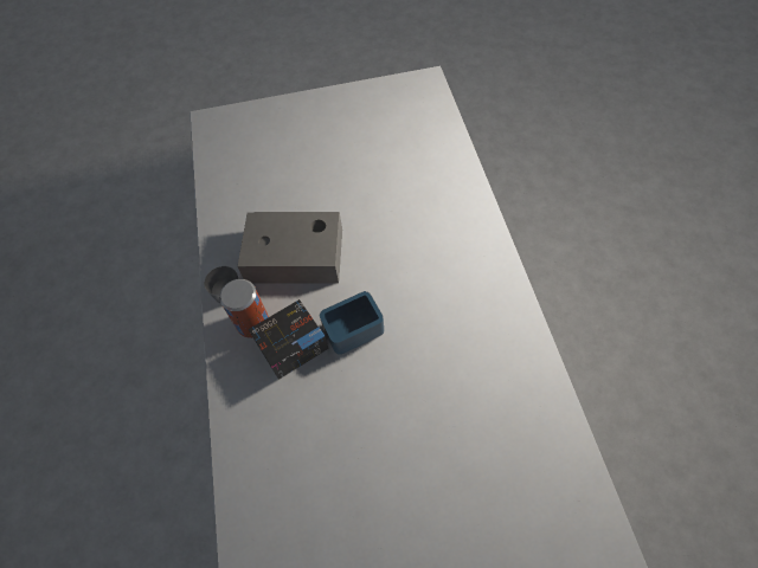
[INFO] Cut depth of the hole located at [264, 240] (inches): 0.3 in
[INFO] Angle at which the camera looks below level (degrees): 60 deg
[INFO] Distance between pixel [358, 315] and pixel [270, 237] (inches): 9.4 in
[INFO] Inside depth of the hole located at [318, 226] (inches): 0.9 in
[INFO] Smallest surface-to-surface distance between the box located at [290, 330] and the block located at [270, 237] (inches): 2.7 in
